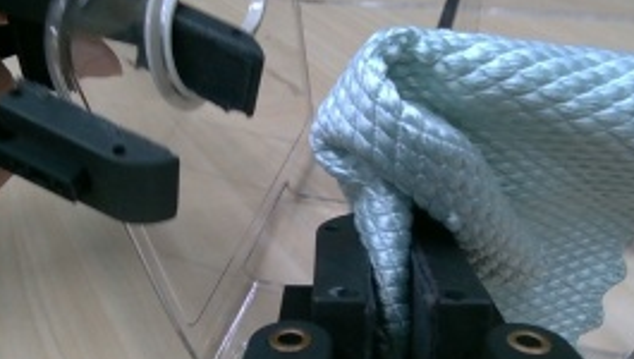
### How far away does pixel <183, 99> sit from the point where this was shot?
16.8 cm

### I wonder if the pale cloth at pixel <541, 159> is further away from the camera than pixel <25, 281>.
nope

